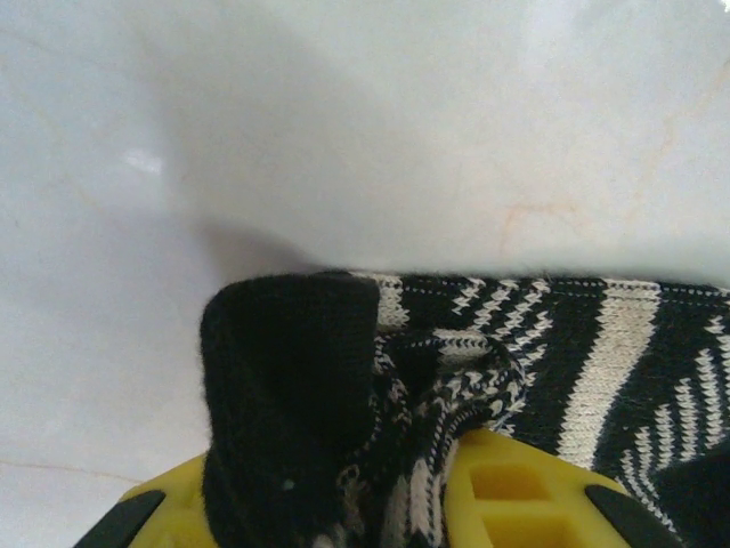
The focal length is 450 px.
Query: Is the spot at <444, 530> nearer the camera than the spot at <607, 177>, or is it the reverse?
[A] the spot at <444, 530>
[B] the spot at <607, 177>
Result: A
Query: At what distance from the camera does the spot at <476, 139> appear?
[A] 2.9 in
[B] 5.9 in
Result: A
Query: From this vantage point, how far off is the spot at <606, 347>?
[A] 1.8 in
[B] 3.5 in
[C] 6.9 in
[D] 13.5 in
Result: B
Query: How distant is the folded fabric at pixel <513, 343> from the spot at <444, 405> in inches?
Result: 0.9 in
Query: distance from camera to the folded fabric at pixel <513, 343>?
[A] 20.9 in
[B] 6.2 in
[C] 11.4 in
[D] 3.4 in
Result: D
